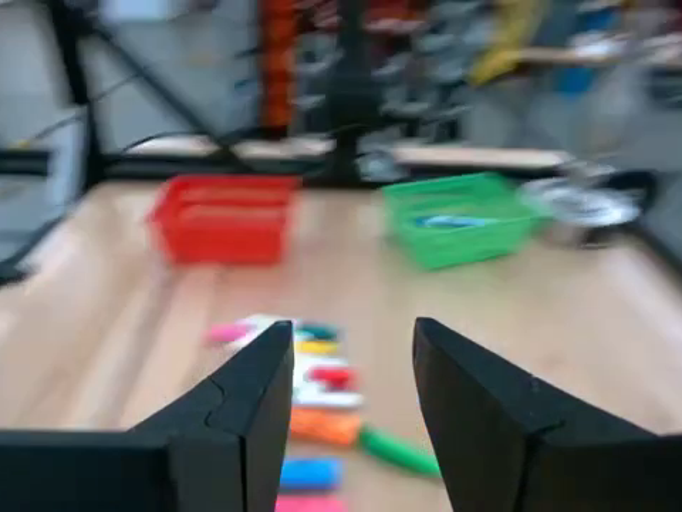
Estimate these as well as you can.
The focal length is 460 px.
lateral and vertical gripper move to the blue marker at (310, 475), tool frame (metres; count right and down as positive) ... [-0.007, 0.178]
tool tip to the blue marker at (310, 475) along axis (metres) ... 0.130
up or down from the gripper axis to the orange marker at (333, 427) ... down
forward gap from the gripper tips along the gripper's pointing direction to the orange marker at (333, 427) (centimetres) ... 16.5
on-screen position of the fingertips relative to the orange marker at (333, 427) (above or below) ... above
